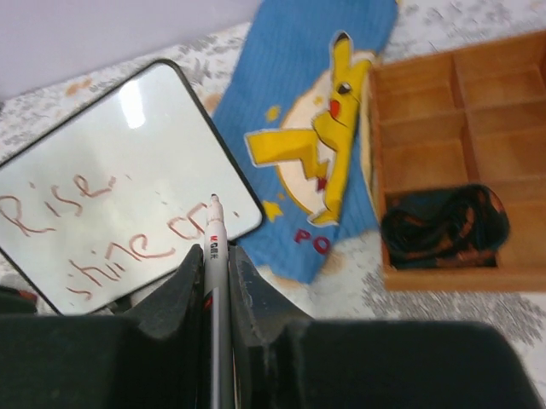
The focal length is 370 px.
Edge to edge, the board at (88, 208) spans 20 centimetres.
The board at (88, 208) sits 41 centimetres from the camera.
The board at (88, 208) lies at a distance from the white marker at (216, 391) of about 36 centimetres.
Measured from the camera, the white marker is 9 centimetres away.
